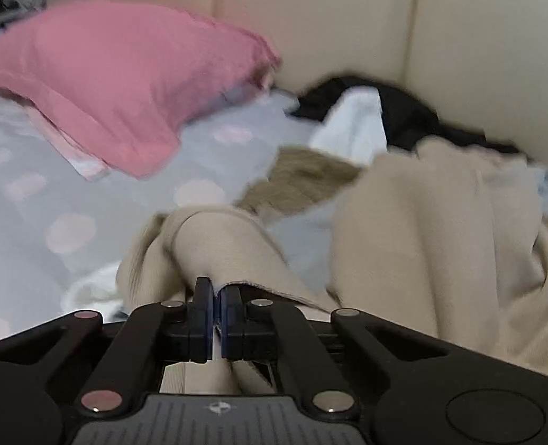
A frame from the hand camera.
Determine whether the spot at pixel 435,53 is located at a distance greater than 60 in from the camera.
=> no
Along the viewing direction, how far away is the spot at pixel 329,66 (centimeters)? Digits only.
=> 76.5
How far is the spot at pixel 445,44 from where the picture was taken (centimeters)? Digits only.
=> 60.9
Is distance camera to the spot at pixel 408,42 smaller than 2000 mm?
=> yes
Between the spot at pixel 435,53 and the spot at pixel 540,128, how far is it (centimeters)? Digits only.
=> 23.8
